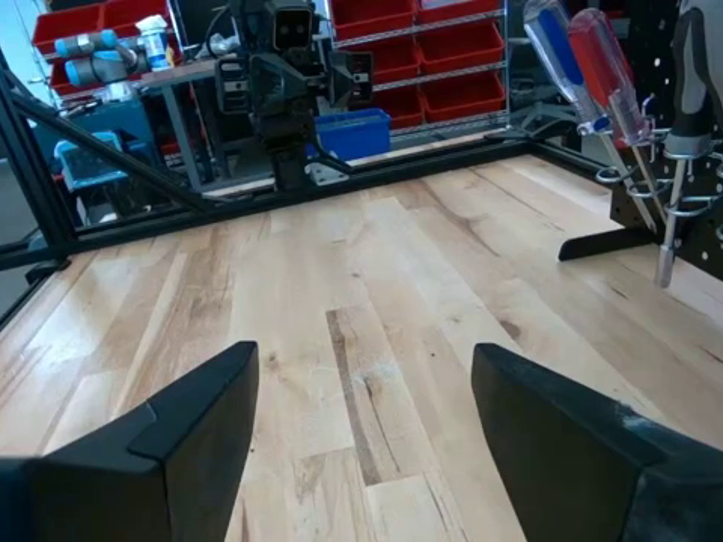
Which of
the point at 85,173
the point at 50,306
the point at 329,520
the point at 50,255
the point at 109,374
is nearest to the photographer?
the point at 329,520

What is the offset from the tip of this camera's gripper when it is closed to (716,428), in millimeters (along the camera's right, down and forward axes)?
(188, 65, 165)

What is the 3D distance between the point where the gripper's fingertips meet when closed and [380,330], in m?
0.297

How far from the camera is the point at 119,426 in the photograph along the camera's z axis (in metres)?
0.063

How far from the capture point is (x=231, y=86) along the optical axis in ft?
1.663

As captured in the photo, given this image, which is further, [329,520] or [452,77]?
[452,77]

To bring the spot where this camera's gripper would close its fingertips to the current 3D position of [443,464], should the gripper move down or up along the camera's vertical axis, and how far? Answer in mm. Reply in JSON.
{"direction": "down", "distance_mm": 90}

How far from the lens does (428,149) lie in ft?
2.632

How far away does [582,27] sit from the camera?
0.313 metres

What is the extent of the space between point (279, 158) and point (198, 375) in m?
0.661

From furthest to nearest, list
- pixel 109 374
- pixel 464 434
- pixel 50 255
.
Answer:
pixel 50 255 → pixel 109 374 → pixel 464 434

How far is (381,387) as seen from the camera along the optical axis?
0.342 meters

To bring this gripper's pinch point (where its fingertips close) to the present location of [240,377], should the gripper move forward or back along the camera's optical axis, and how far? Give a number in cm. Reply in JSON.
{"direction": "back", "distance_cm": 2.5}

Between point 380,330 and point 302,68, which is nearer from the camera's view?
point 380,330

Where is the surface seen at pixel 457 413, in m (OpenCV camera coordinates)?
(0.059, 0.090, 0.311)

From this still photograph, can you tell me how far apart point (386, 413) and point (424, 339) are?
84 millimetres

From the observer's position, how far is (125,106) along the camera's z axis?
7.433 feet

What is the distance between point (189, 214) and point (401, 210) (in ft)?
1.053

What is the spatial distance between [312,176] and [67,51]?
222.2cm

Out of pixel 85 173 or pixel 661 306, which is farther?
pixel 85 173

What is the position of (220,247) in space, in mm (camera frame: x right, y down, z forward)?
(-186, -31, 629)

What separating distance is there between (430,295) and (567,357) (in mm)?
132

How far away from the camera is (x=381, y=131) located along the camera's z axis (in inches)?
107.20

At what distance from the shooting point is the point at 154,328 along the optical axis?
463mm

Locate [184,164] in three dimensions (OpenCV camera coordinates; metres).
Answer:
(-1.000, -0.598, 2.668)

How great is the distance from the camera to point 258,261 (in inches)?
22.42
